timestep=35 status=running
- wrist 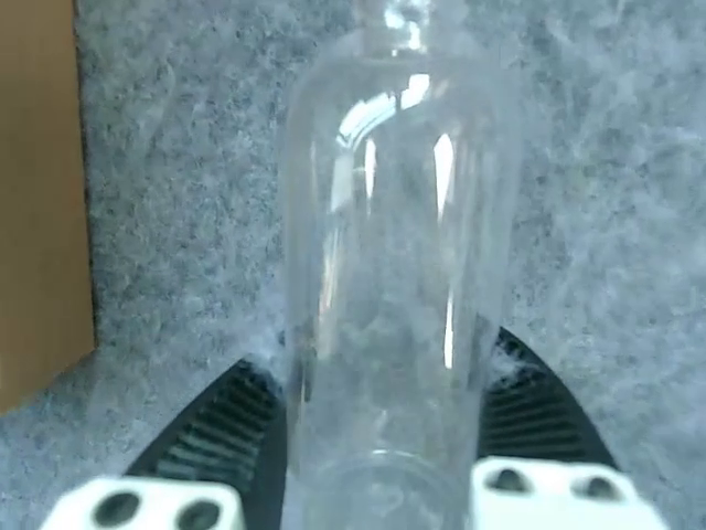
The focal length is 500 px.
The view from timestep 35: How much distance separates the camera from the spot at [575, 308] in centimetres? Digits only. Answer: 13.3
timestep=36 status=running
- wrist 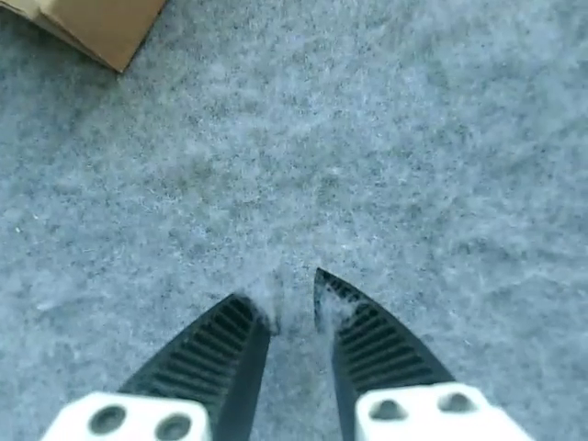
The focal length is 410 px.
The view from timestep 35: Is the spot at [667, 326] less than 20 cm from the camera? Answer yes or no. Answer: Yes.
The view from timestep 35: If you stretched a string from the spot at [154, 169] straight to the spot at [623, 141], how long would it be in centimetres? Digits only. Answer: 12.4
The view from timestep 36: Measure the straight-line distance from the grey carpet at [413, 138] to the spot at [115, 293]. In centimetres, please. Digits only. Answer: 11.4
